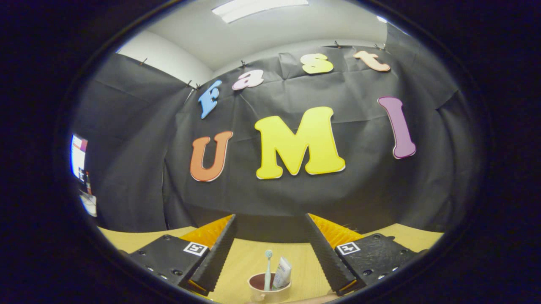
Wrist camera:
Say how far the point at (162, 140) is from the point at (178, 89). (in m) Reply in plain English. 0.603 m or so.
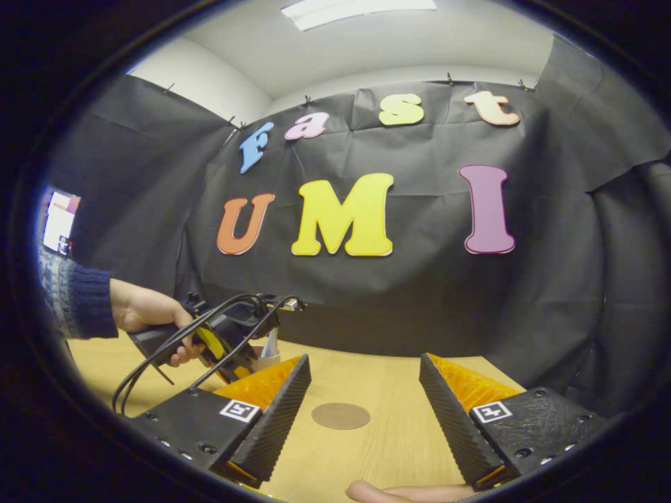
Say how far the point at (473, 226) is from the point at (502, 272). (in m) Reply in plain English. 0.173 m or so.
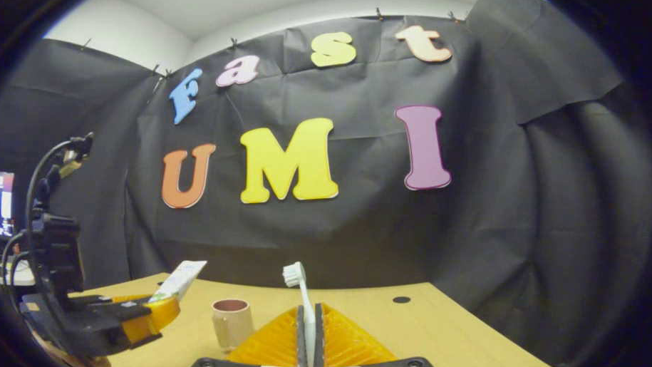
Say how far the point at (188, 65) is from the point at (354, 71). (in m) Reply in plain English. 1.076 m or so.
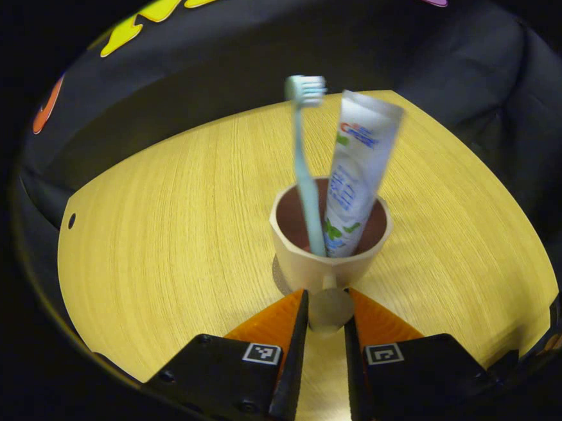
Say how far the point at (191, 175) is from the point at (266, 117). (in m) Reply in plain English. 0.192 m or so.
